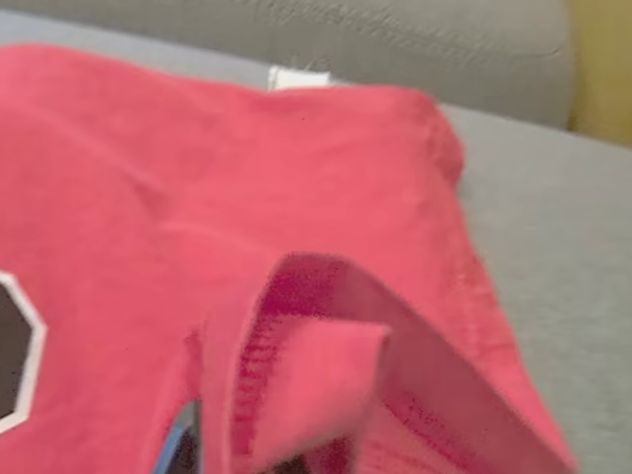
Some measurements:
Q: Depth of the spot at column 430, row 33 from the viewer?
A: 17.8 in or so.
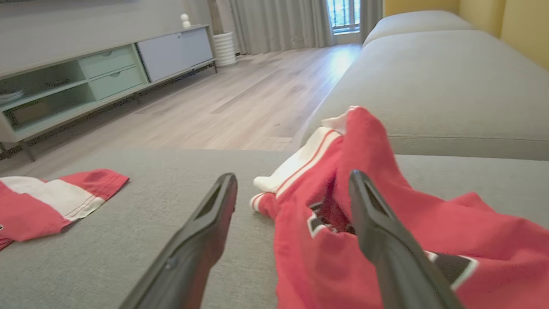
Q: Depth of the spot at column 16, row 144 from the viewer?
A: 73.7 in or so.
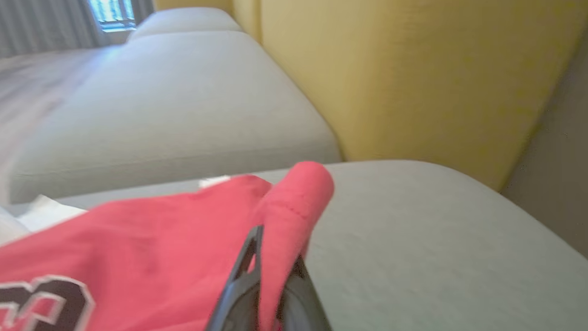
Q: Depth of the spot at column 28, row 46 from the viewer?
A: 112.1 in or so.
